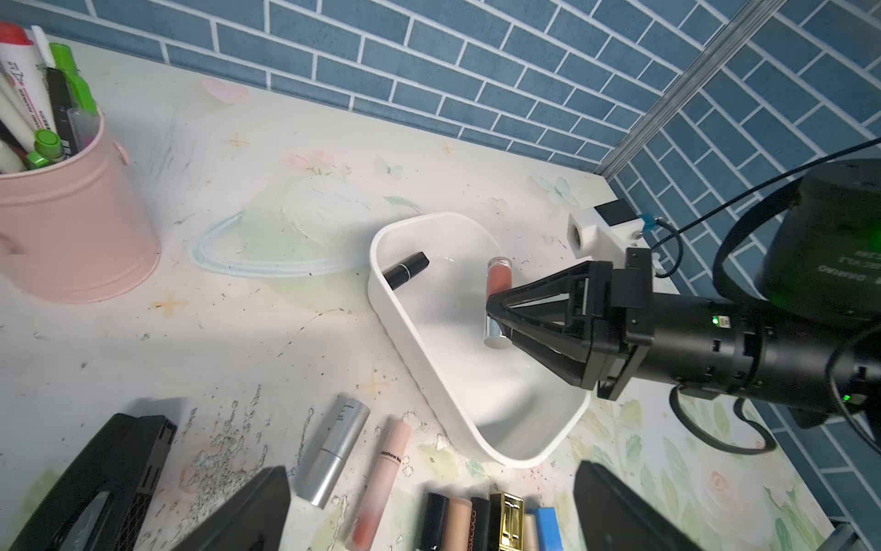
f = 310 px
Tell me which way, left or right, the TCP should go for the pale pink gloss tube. Left.
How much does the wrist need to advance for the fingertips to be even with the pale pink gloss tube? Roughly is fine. 92 mm in the pointing direction.
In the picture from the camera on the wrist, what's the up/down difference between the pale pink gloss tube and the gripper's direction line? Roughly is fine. Move 156 mm down.
